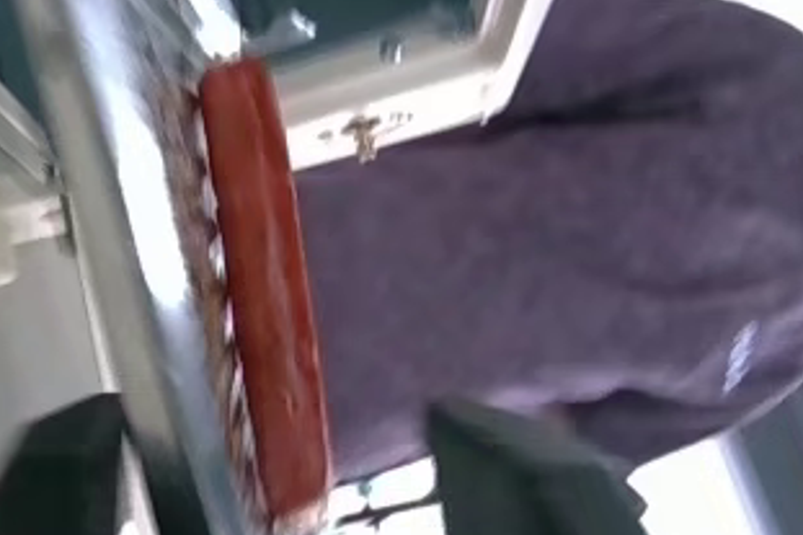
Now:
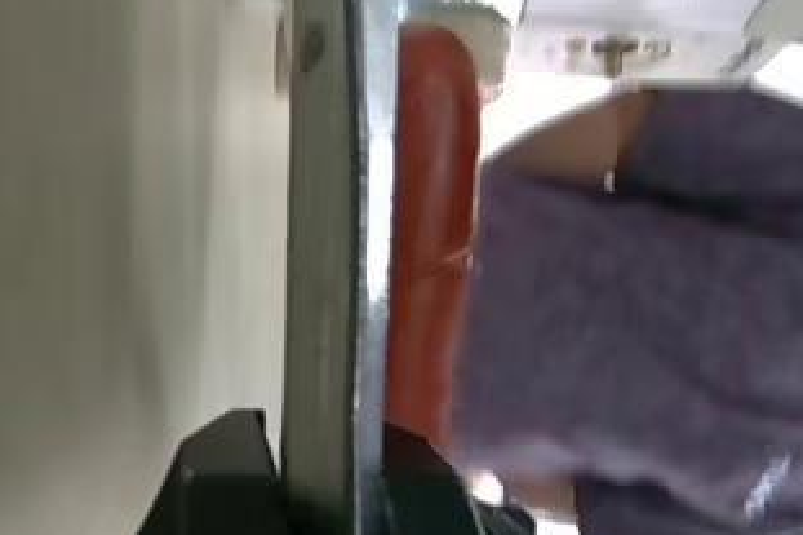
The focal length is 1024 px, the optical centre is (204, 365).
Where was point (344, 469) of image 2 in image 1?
moved
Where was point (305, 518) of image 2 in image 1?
on the gripper
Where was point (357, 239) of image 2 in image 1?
moved
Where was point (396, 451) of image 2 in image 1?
on the gripper
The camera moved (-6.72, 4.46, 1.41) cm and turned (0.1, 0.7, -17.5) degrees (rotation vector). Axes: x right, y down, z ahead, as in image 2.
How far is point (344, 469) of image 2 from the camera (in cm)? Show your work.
In image 1: it moved, so can't triangulate
Estimated depth ≈ 6.8 cm
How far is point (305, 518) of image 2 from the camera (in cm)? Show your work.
In image 1: it moves with the camera, so can't triangulate
Estimated depth ≈ 7.1 cm
